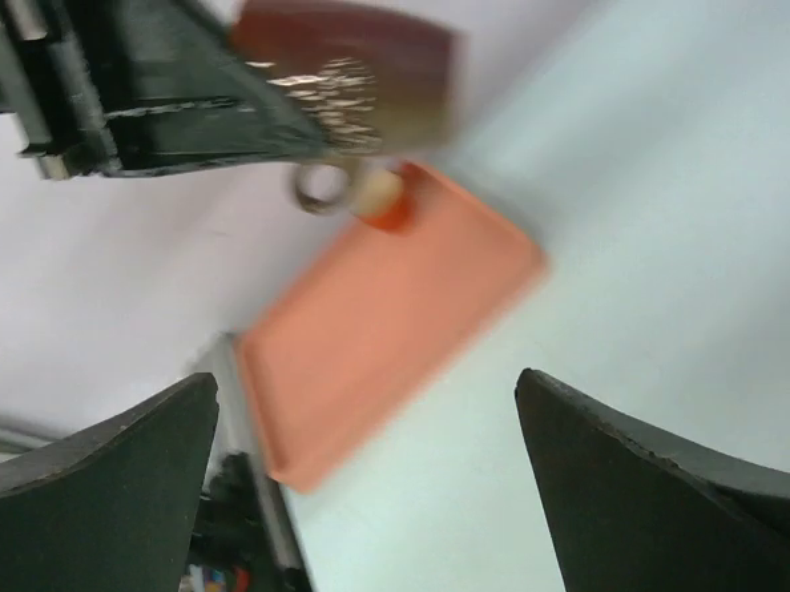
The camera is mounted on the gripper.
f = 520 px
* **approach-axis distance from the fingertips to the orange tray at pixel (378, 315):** 11 in
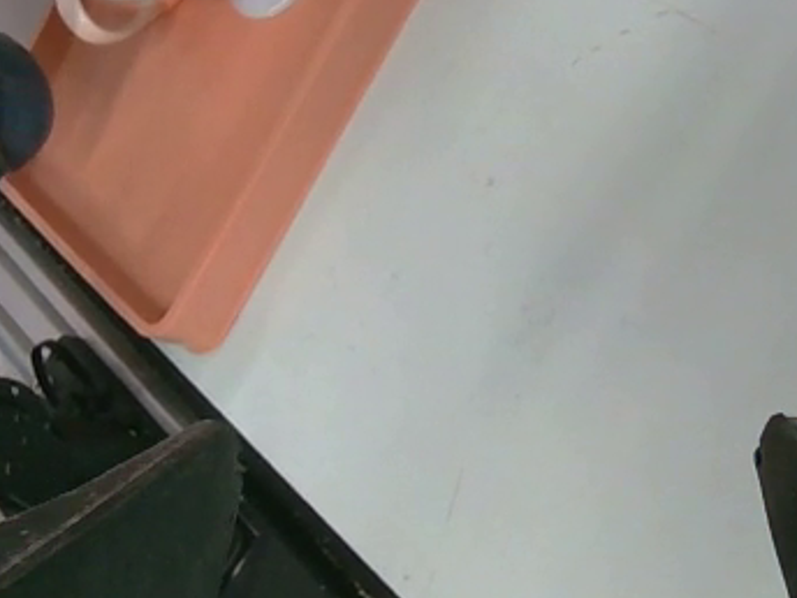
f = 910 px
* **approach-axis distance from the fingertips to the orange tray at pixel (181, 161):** 13 in
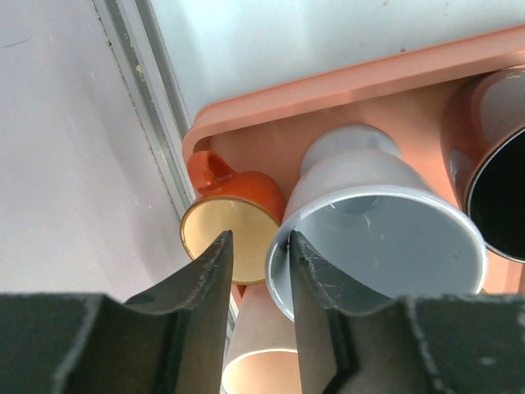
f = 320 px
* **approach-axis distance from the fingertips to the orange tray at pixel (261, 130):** 3 in
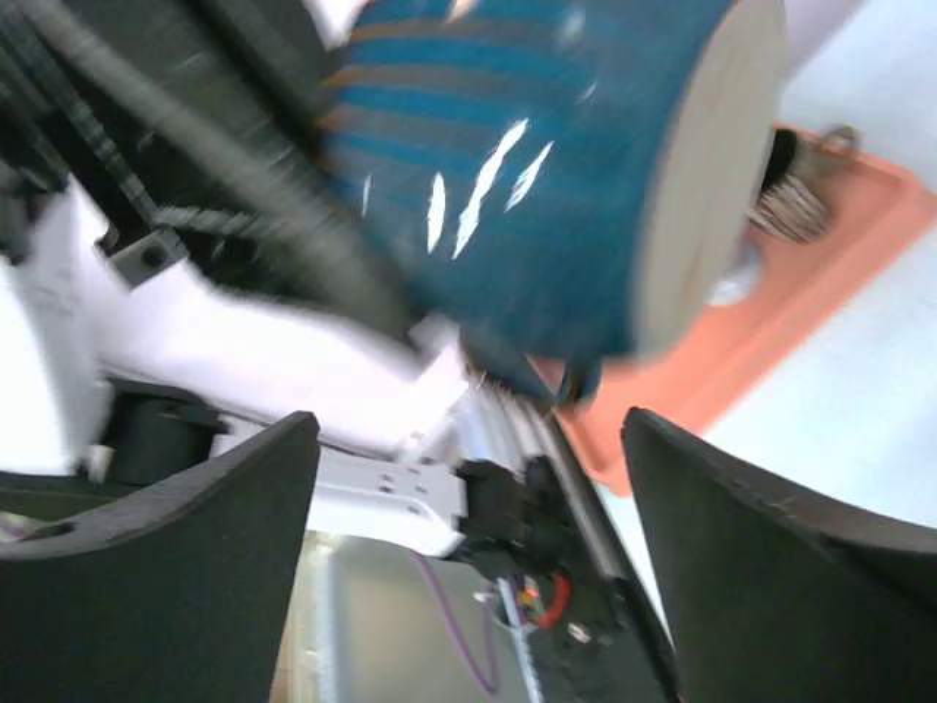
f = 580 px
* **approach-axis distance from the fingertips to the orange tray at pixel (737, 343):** 9 in
